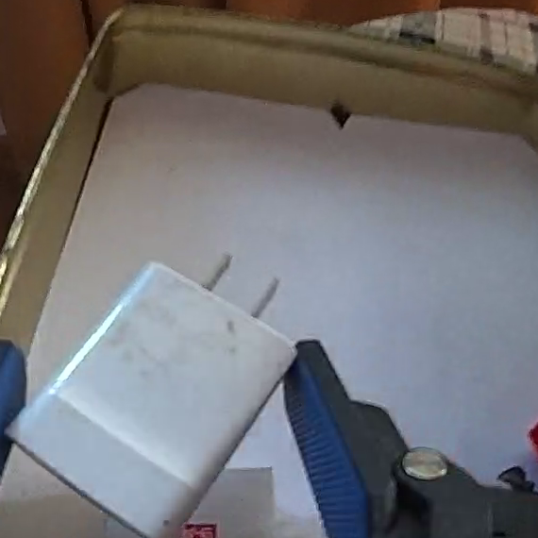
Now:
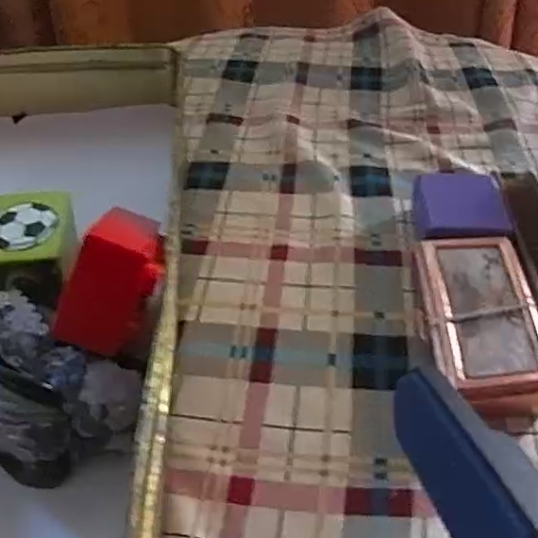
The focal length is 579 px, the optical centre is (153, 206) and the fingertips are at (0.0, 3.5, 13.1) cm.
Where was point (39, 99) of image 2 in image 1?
[370, 90]
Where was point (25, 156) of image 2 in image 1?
[371, 184]
